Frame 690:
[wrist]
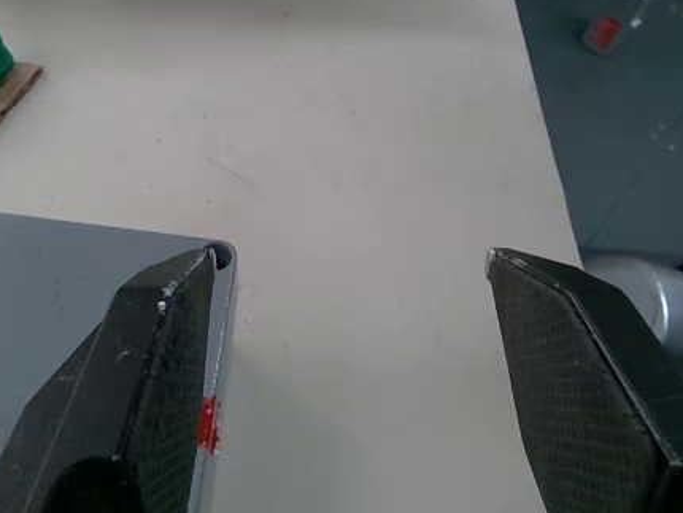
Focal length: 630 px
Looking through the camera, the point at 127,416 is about 60 mm away.
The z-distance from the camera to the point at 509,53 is 299 mm.
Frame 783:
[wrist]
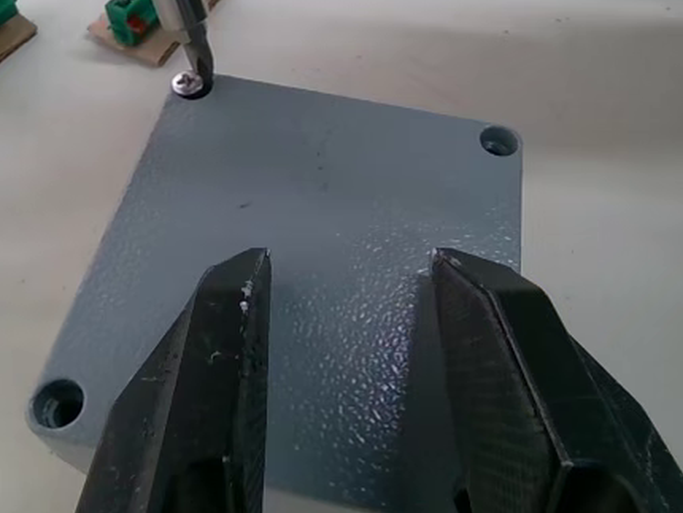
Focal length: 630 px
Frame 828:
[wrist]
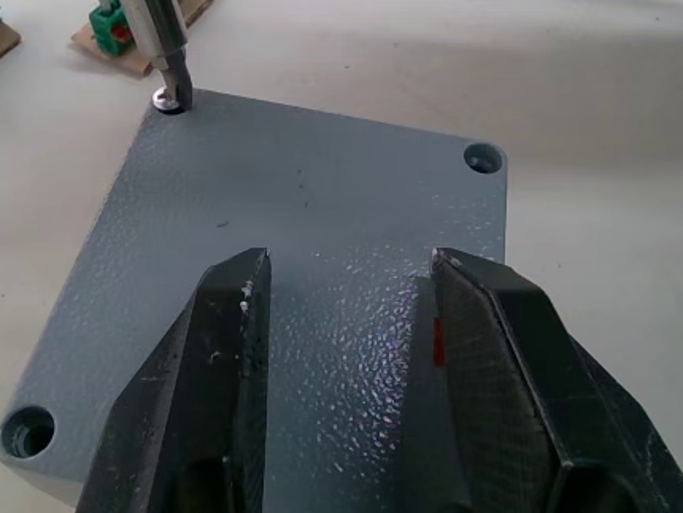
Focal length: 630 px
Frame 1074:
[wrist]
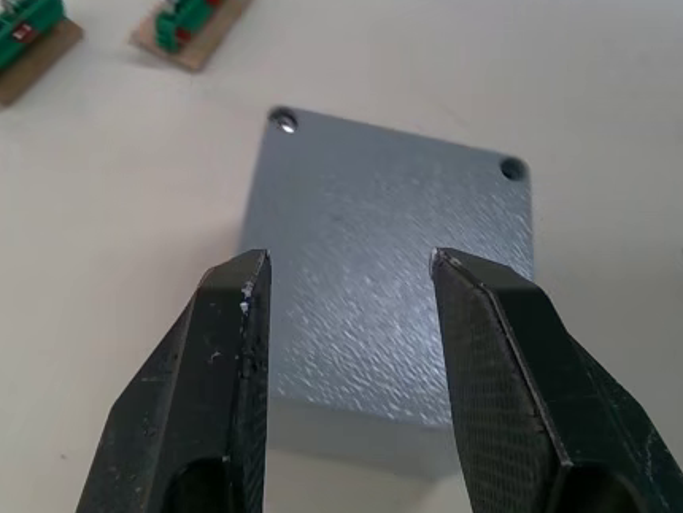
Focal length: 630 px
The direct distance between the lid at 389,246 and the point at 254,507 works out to 88 mm.
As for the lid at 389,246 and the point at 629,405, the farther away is the lid at 389,246.
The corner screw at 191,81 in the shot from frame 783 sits 124 mm from the camera.
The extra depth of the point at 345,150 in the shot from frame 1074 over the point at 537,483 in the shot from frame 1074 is 94 mm.
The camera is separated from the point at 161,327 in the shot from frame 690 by 70 mm.
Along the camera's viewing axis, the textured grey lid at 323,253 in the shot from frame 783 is 105 mm out.
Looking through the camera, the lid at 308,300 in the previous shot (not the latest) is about 102 mm away.
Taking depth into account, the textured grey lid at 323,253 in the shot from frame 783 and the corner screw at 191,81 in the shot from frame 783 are 48 mm apart.
